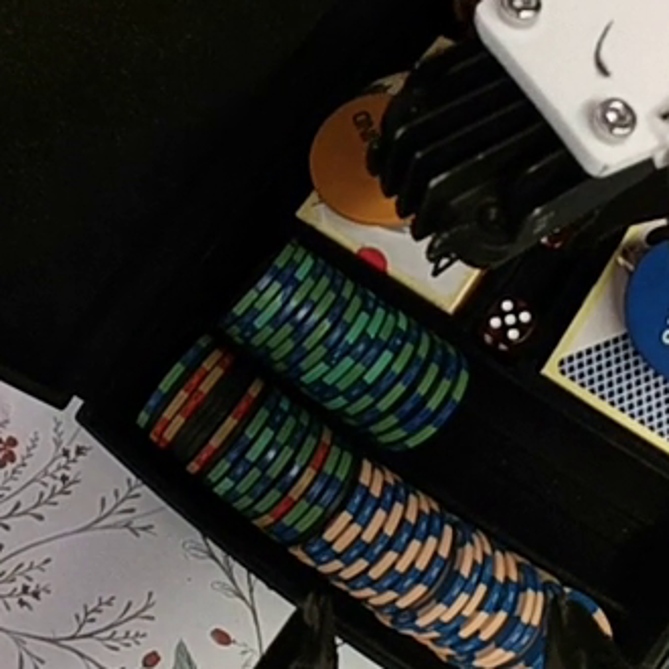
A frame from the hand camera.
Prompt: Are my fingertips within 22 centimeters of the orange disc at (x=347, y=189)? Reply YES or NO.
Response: YES

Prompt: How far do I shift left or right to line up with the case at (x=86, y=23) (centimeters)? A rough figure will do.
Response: Estimate: 10 centimeters to the left.

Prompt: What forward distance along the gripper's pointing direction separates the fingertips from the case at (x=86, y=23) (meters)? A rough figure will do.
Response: The case at (x=86, y=23) is 0.13 meters ahead.

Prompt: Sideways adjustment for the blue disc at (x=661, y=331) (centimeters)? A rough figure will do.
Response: Something like 7 centimeters to the right.

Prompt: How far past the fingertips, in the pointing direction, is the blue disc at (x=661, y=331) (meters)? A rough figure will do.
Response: Roughly 0.11 meters ahead of the tips.

